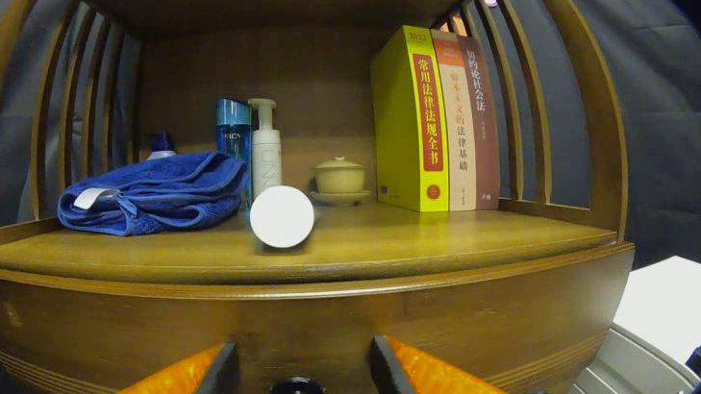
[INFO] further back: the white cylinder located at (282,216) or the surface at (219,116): The surface at (219,116)
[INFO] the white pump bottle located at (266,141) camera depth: 466 millimetres
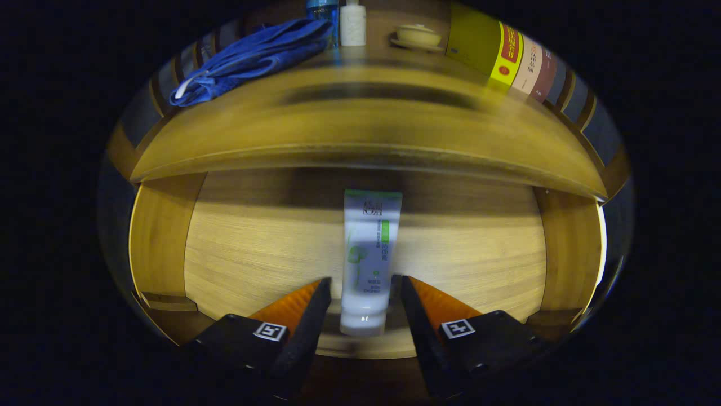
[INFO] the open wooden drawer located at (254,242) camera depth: 157 millimetres
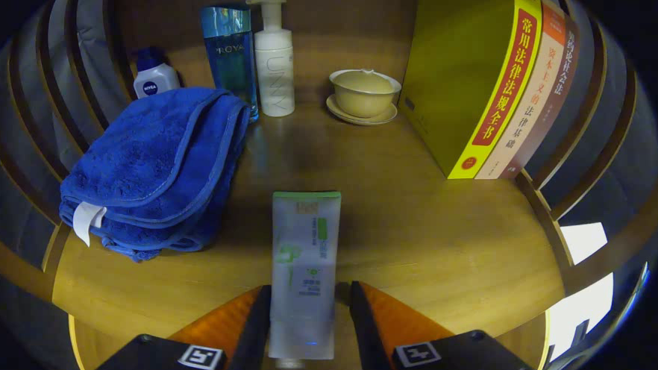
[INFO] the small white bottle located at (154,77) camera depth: 232 millimetres
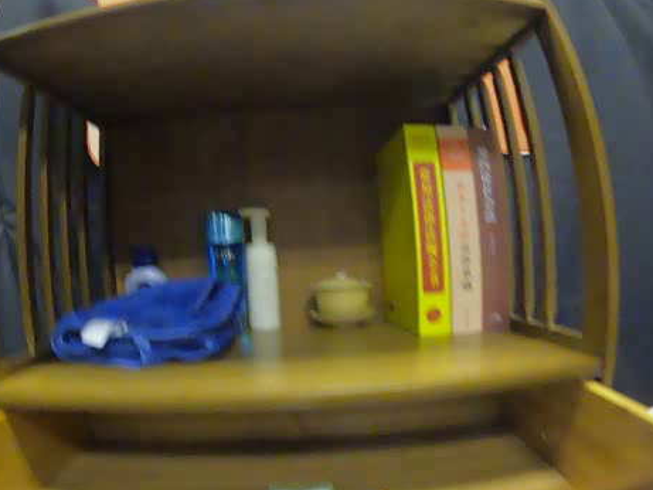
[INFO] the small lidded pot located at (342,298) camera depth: 634 millimetres
